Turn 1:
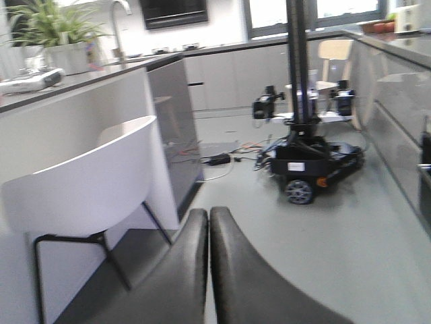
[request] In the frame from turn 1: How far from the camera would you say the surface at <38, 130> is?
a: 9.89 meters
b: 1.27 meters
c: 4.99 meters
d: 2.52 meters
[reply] b: 1.27 meters
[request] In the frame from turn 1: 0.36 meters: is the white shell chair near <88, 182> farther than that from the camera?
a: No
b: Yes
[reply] b: Yes
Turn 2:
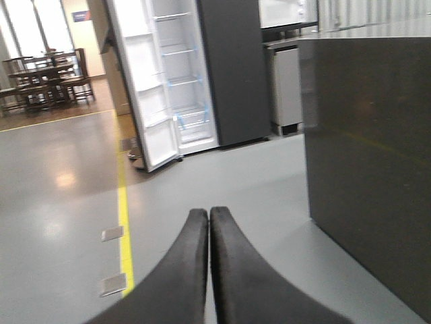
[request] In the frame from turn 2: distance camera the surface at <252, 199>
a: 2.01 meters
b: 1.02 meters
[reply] a: 2.01 meters
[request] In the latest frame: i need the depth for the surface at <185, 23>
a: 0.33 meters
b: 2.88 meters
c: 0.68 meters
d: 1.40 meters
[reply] b: 2.88 meters
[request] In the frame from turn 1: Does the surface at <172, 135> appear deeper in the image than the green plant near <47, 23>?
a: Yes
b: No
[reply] a: Yes
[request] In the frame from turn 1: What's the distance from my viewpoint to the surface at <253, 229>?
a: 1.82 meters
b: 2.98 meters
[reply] a: 1.82 meters
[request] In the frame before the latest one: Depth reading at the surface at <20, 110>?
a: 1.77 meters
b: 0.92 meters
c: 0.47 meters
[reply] b: 0.92 meters
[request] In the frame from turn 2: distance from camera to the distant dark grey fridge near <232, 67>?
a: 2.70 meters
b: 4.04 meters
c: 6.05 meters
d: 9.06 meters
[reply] a: 2.70 meters
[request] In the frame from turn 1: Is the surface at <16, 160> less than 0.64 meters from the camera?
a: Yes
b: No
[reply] b: No
